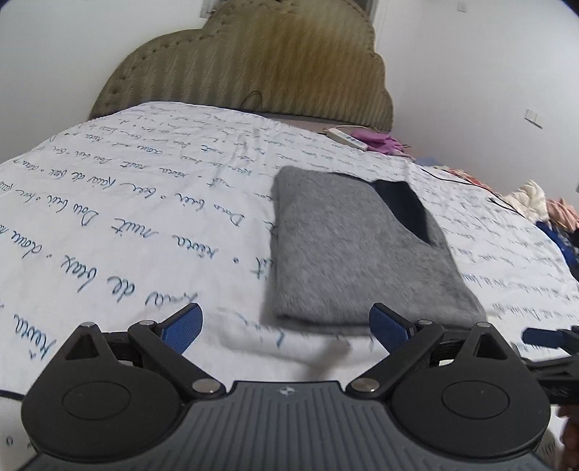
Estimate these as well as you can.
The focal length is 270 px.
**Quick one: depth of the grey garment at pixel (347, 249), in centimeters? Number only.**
22.9

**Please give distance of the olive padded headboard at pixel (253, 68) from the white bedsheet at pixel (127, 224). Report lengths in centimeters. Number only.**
106.5

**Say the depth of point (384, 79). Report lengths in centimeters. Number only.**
170.0

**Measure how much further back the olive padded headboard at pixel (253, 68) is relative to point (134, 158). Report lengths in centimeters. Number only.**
65.1

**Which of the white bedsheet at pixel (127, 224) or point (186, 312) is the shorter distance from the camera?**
point (186, 312)

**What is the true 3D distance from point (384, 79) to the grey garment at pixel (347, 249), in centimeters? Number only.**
205.3

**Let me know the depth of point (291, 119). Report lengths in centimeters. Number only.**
128.2

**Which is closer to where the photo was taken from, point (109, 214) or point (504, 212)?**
point (109, 214)

